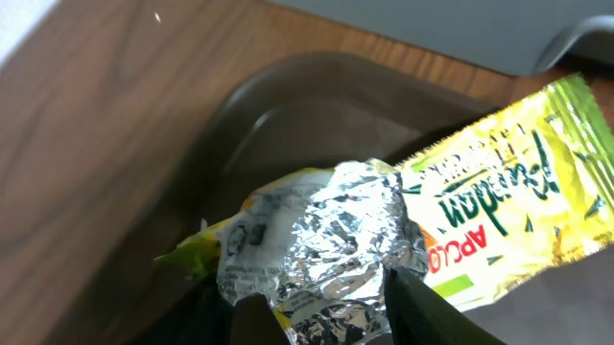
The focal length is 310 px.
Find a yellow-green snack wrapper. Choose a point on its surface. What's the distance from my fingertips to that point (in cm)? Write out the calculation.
Where the fingertips would meet: at (306, 283), depth ≈ 9.5 cm
Yellow-green snack wrapper: at (508, 187), depth ≈ 10.4 cm
Forward = object depth − fingertip depth = 10.4 − 9.5 = 0.9 cm
Right of the fingertips ≈ 6.8 cm
Down from the fingertips ≈ -2.9 cm
Straight-line distance = √(forward² + right² + down²) = √(0.9² + 6.8² + (-2.9)²) = 7.4 cm
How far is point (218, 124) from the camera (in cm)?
16.1
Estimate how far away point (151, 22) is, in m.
0.205
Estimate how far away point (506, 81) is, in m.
0.137
